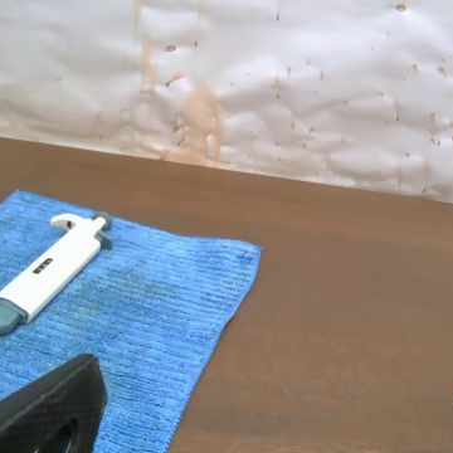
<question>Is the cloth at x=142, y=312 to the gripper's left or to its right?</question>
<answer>Left</answer>
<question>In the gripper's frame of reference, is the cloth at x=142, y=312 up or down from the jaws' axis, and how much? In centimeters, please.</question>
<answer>13.9 cm down</answer>
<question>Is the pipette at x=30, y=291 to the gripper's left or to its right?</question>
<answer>Left</answer>
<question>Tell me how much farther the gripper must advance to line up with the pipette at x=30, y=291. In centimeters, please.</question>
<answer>About 17.8 cm</answer>
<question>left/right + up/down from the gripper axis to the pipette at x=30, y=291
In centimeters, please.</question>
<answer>20.0 cm left, then 11.2 cm down</answer>
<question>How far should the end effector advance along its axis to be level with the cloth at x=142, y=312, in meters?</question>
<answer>About 0.192 m</answer>
